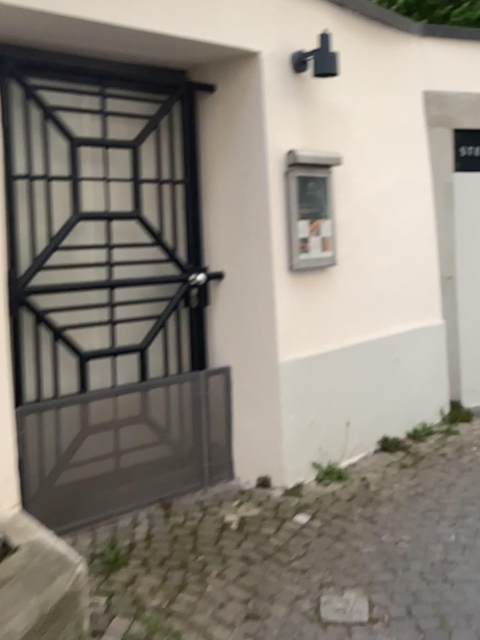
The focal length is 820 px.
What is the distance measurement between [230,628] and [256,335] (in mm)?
1531

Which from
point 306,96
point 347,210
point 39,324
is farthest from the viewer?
point 347,210

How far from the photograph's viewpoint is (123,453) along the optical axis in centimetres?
377

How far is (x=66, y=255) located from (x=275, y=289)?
101 cm

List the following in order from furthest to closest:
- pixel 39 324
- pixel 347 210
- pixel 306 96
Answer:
pixel 347 210, pixel 306 96, pixel 39 324

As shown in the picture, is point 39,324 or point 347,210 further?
point 347,210

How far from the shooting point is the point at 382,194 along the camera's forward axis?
188 inches

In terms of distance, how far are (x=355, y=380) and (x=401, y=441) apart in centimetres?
50

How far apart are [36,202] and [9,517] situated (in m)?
1.37

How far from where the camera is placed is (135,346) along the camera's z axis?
3926mm

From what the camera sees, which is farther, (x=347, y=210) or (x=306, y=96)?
(x=347, y=210)

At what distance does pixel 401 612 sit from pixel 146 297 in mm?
1857

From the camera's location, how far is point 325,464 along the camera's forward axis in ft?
13.9

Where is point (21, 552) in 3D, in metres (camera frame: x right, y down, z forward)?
(-0.66, 0.70, 2.54)

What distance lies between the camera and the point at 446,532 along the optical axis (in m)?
3.51

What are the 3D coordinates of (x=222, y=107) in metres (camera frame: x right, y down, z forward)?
(-0.09, -1.05, 4.00)

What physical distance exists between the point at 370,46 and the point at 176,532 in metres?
2.99

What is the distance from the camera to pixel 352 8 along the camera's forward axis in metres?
4.59

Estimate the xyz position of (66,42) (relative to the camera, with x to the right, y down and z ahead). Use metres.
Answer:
(-0.73, -1.17, 3.38)

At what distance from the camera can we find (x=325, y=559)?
10.8ft

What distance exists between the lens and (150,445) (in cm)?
388

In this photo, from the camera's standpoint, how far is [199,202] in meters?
4.19
